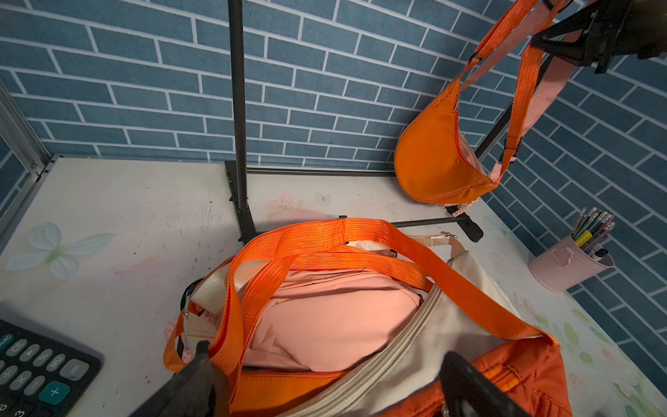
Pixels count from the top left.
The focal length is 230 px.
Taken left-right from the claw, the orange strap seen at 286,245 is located 48 mm left.
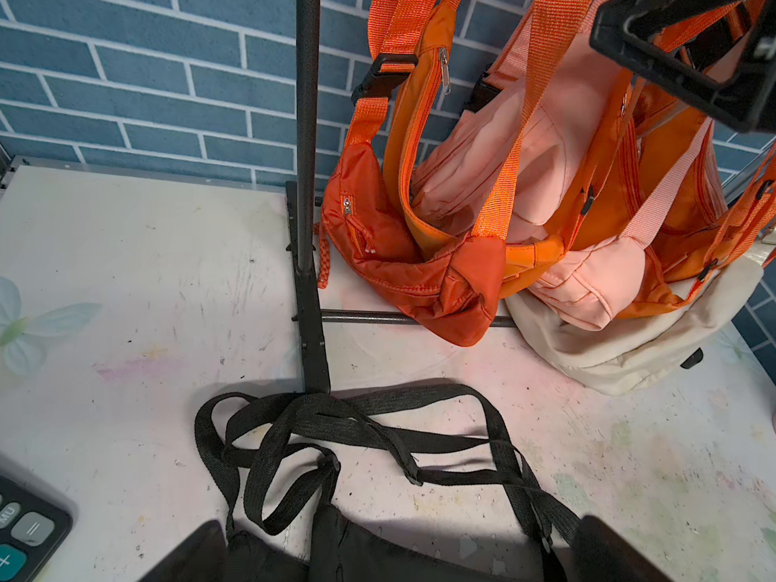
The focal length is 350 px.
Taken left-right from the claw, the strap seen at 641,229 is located 216 mm right.
